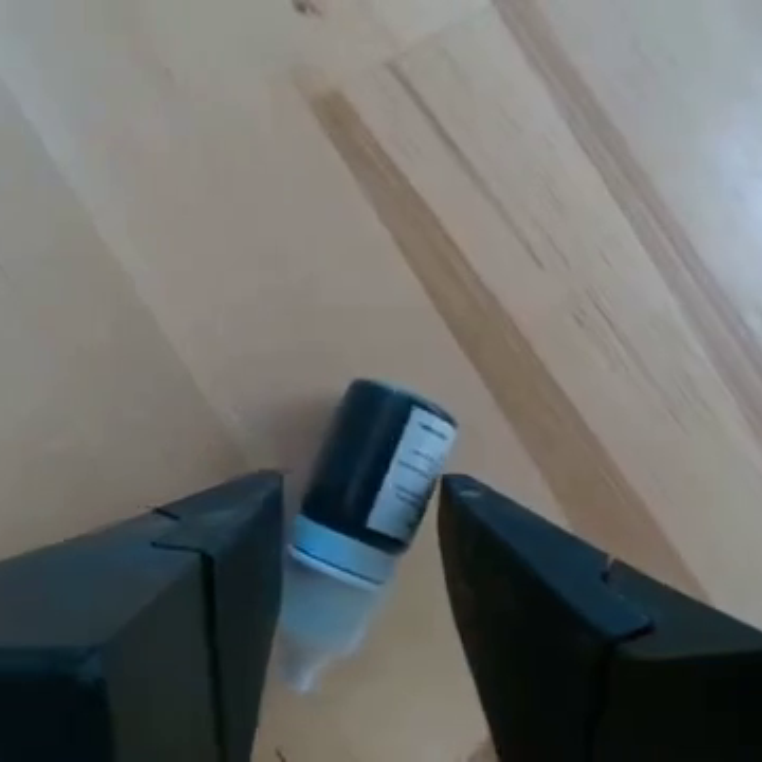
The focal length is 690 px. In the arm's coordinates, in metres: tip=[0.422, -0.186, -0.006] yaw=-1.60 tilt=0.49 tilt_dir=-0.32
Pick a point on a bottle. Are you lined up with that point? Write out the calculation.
Bottle: pixel (392, 432)
Spot straight below the gripper: (373, 501)
Error right in the picture ~ -0.001 m
Error up in the picture ~ 0.010 m
Picture right, in the arm's axes = (cos(yaw), sin(yaw)) = (cos(-1.60), sin(-1.60)) = (-0.029, -1.000)
Picture up, in the arm's axes = (-sin(yaw), cos(yaw)) = (1.000, -0.029)
Move = error right * picture right + error up * picture up = -0.001 * (-0.029, -1.000) + 0.010 * (1.000, -0.029) = (0.010, 0.001) m
Target = tip + move = (0.422, -0.186) + (0.010, 0.001) = (0.432, -0.185) m
Length of the move = sqrt(0.010**2 + 0.001**2) = 0.010 m
Lined up (within 0.02 m)? 0.010 < 0.02, so yes
